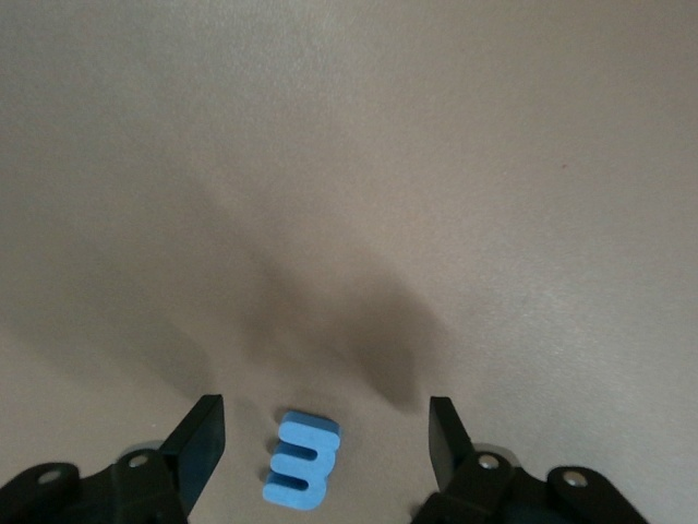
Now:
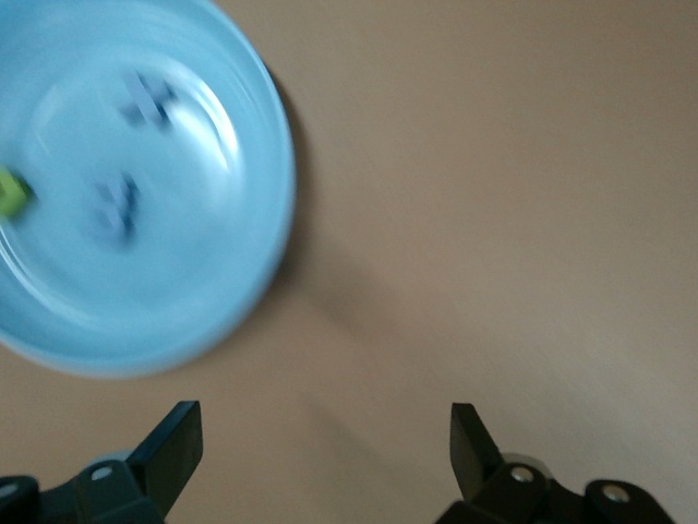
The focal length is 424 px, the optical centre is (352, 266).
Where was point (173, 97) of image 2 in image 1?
out of view
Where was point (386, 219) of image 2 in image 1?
out of view
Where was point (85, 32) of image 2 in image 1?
out of view
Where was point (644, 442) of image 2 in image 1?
out of view
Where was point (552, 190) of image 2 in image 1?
out of view
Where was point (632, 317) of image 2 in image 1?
out of view
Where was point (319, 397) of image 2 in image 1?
out of view
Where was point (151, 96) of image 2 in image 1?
out of view
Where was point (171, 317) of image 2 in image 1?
out of view
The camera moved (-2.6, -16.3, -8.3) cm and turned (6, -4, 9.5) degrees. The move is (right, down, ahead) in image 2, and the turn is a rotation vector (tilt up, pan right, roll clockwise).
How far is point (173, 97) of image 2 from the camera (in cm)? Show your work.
Same point in image 1: out of view, so can't triangulate
Estimated depth ≈ 21.9 cm
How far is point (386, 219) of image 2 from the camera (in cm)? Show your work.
Same point in image 1: out of view, so can't triangulate
Estimated depth ≈ 22.3 cm
